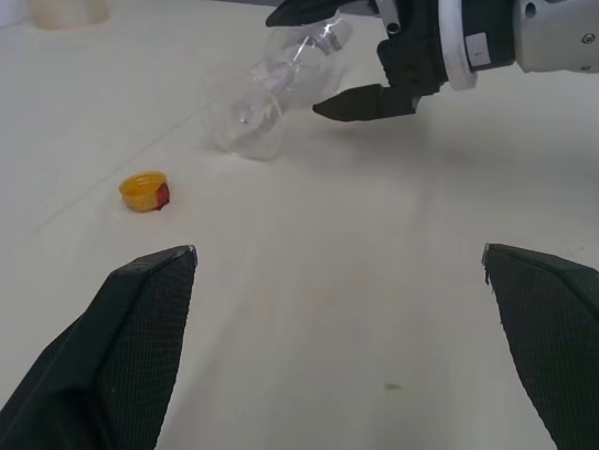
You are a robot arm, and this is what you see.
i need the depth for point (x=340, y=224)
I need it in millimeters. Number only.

263

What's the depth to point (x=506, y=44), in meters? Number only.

0.226

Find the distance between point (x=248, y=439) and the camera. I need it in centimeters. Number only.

16.6

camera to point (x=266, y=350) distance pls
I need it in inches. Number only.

7.8

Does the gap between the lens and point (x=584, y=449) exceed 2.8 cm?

yes

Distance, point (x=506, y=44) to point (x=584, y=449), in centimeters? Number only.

21.7

